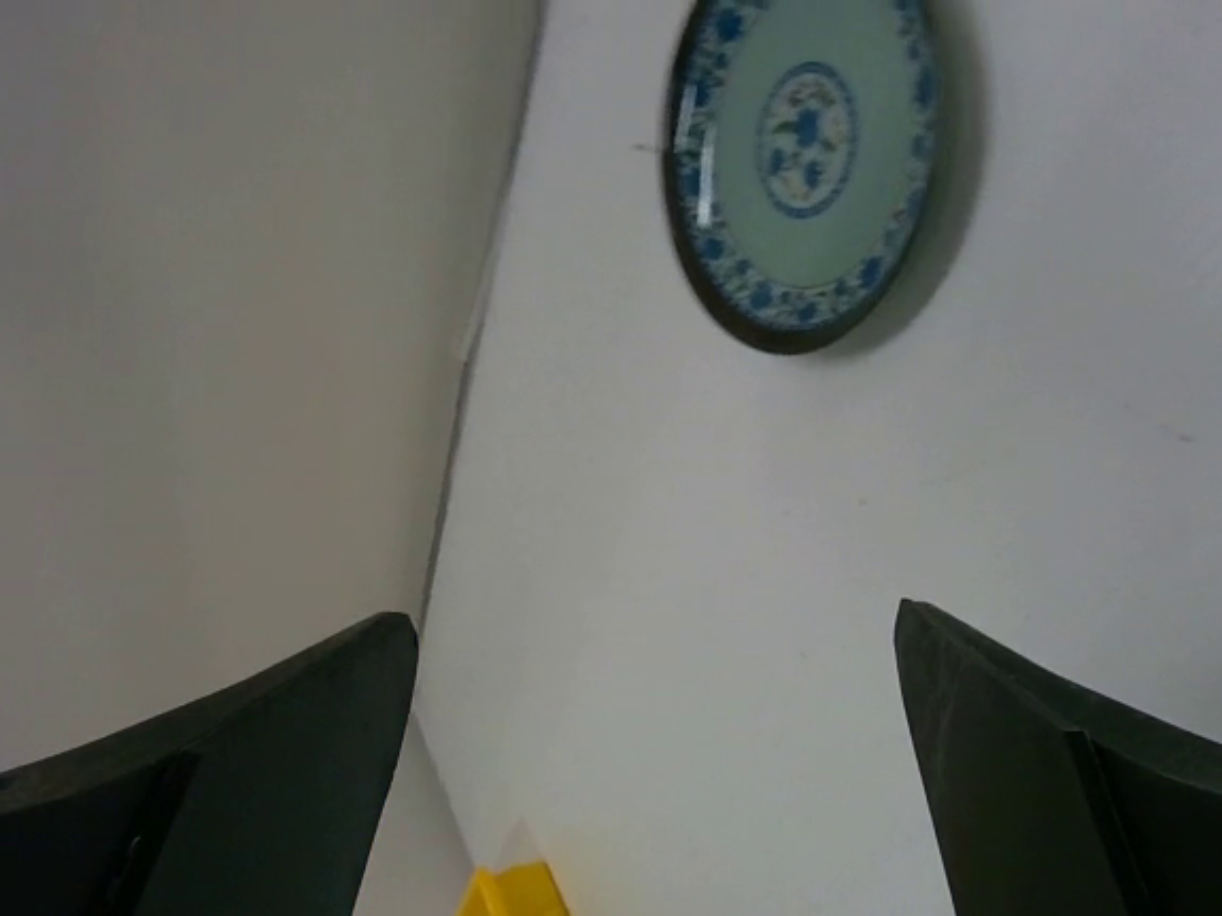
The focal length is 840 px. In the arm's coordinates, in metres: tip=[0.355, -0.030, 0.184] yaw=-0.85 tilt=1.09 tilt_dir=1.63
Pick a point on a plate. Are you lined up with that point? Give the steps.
Plate: at (800, 107)
Spot straight below the gripper: (1150, 484)
Gap right in the picture ≈ -0.139 m
Gap up in the picture ≈ 0.114 m
Picture right, in the arm's axes = (cos(yaw), sin(yaw)) = (cos(-0.85), sin(-0.85)) = (0.660, -0.751)
Picture up, in the arm's axes = (-sin(yaw), cos(yaw)) = (0.751, 0.660)
Move = gap right · picture right + gap up · picture up = -0.139 · (0.660, -0.751) + 0.114 · (0.751, 0.660) = (-0.006, 0.180) m
New position = tip + move = (0.355, -0.030) + (-0.006, 0.180) = (0.349, 0.150) m
Length of the move = √((-0.006)² + 0.180²) = 0.180 m
Lined up (within 0.02 m)? 0.180 ≥ 0.02, so no
